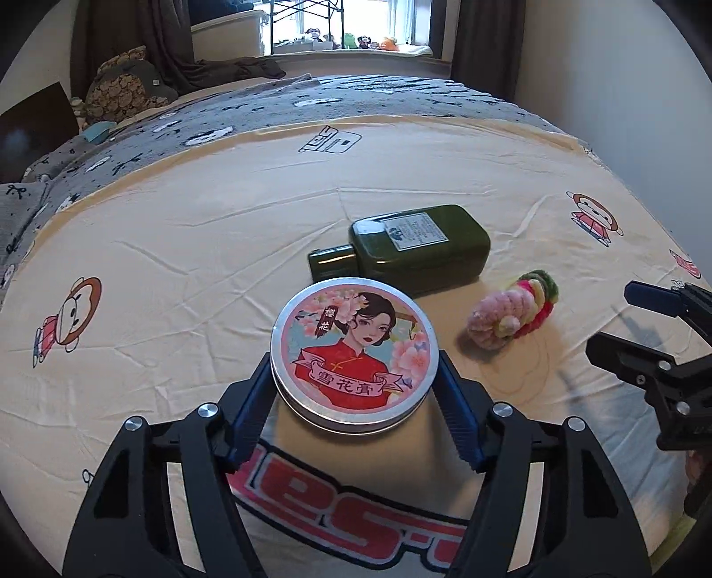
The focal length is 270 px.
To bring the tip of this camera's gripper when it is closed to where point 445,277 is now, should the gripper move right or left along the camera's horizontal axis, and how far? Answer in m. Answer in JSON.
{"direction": "right", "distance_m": 0.051}

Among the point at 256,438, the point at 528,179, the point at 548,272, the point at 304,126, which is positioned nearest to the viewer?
the point at 256,438

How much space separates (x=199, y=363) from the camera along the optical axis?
129 millimetres

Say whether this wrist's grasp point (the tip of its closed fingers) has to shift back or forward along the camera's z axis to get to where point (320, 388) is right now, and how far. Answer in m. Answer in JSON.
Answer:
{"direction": "back", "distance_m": 0.039}

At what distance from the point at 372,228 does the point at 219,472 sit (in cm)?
13.7

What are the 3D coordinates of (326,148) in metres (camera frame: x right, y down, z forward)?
(-0.036, -0.165, 0.298)

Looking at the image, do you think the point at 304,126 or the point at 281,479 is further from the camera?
the point at 304,126

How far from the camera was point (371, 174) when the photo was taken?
0.26m

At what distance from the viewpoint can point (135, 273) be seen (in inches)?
6.95

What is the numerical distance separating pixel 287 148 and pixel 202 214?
145 millimetres

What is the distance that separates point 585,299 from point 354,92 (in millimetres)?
618

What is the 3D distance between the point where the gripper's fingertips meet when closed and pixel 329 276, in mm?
45

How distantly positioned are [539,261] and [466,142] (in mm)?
248

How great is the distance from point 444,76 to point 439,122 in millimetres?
1284

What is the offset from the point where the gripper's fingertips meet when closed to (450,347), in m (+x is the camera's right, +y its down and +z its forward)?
(0.050, -0.002, 0.007)

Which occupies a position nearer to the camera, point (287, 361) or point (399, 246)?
point (287, 361)

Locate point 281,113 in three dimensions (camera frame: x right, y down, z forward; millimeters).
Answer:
(-139, -320, 420)

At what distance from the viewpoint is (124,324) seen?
0.471 ft

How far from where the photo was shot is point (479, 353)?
13.5cm

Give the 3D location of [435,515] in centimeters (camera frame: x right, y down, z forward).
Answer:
(3.4, 9.8, 8.3)

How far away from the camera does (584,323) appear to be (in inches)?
5.63

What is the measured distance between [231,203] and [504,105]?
2.632 feet

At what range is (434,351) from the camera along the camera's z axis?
10.5 cm

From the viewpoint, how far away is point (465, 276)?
0.16 metres

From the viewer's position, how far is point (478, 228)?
6.04 inches

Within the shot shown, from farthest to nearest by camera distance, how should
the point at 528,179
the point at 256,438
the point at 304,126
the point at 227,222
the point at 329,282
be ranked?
the point at 304,126 → the point at 528,179 → the point at 227,222 → the point at 329,282 → the point at 256,438

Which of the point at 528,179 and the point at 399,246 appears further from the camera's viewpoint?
the point at 528,179
